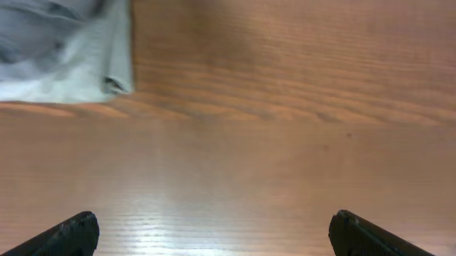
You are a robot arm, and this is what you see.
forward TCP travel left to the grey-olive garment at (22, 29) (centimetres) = 13.7
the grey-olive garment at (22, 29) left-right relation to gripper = left
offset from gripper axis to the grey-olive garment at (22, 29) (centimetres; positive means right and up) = -15.1, 6.4
